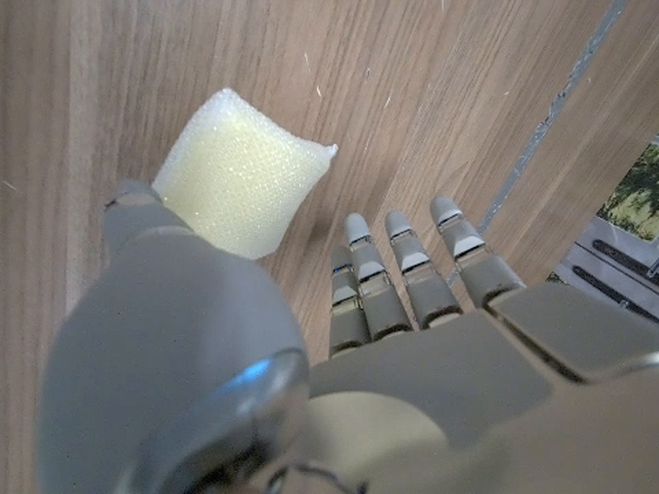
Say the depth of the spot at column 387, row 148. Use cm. Depth: 23.3 centimeters.
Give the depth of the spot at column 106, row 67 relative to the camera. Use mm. Maybe 144 millimeters.
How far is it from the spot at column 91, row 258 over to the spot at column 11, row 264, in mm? ~33 millimeters
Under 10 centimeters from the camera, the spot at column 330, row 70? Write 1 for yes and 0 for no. 0
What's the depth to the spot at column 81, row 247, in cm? That's 17.7 centimeters.
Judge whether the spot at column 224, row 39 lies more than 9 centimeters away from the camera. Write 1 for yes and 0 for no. 1
